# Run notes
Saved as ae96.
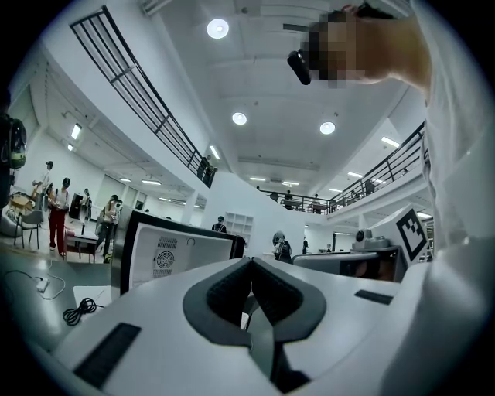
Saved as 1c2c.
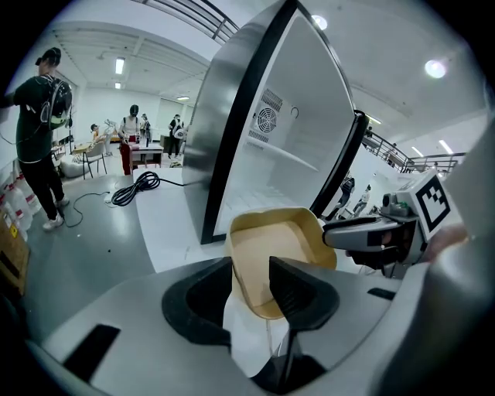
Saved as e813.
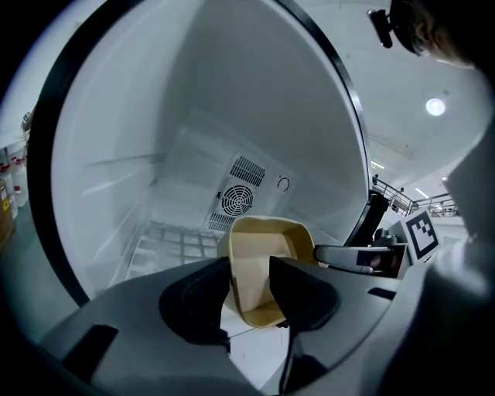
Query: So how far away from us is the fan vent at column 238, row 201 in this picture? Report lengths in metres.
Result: Along the camera's viewing axis, the fan vent at column 238, row 201 is 0.28 m out.
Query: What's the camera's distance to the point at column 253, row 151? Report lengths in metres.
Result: The range from the camera to the point at column 253, row 151 is 0.26 m.
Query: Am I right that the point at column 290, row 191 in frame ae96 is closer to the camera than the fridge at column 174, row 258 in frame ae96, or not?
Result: No
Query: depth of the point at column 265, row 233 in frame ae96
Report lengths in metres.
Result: The z-distance from the camera to the point at column 265, row 233 in frame ae96 is 3.92 m.
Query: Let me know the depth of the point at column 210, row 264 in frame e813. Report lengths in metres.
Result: The camera sees the point at column 210, row 264 in frame e813 at a depth of 0.08 m.
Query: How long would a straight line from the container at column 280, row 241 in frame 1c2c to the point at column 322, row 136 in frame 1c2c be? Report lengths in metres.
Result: The vector from the container at column 280, row 241 in frame 1c2c to the point at column 322, row 136 in frame 1c2c has a length of 0.43 m.
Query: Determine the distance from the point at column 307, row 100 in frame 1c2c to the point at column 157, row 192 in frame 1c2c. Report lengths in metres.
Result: A string stretched from the point at column 307, row 100 in frame 1c2c to the point at column 157, row 192 in frame 1c2c would measure 0.62 m.
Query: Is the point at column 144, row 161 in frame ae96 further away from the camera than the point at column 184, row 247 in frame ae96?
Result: Yes
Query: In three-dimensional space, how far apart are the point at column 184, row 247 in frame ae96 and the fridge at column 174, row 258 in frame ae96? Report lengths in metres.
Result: The distance from the point at column 184, row 247 in frame ae96 to the fridge at column 174, row 258 in frame ae96 is 0.07 m.
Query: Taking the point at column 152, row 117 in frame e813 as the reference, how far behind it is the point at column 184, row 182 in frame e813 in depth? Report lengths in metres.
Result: The offset in depth of the point at column 184, row 182 in frame e813 relative to the point at column 152, row 117 in frame e813 is 0.16 m.
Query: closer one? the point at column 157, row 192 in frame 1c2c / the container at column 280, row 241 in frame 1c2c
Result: Comparing the point at column 157, row 192 in frame 1c2c with the container at column 280, row 241 in frame 1c2c, the nearer to the camera is the container at column 280, row 241 in frame 1c2c.
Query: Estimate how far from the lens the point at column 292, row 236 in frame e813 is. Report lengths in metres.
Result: Measured from the camera, the point at column 292, row 236 in frame e813 is 0.17 m away.
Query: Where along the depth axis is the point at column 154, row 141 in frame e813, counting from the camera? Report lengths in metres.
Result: Relative to the camera, the point at column 154, row 141 in frame e813 sits at a depth of 0.09 m.
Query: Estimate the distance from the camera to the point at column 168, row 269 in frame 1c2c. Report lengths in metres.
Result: Along the camera's viewing axis, the point at column 168, row 269 in frame 1c2c is 0.16 m out.
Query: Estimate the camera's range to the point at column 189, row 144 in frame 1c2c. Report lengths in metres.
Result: Relative to the camera, the point at column 189, row 144 in frame 1c2c sits at a depth of 0.30 m.
